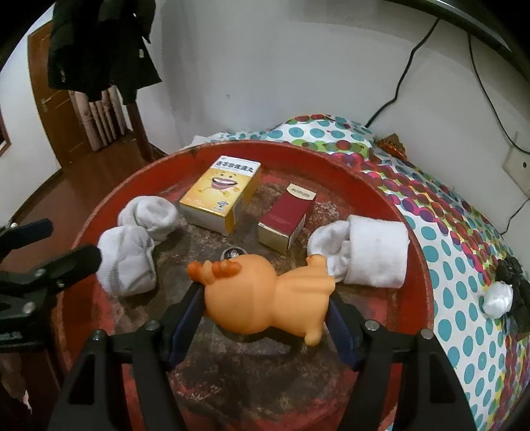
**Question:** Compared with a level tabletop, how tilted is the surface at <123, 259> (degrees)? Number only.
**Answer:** 39

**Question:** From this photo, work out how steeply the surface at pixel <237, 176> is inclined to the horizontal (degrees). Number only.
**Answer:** 1

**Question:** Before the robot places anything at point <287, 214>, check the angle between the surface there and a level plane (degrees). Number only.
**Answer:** 1

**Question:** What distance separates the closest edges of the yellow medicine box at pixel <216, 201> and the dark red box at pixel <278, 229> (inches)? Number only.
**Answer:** 1.0

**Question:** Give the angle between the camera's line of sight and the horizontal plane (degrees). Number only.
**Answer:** 48

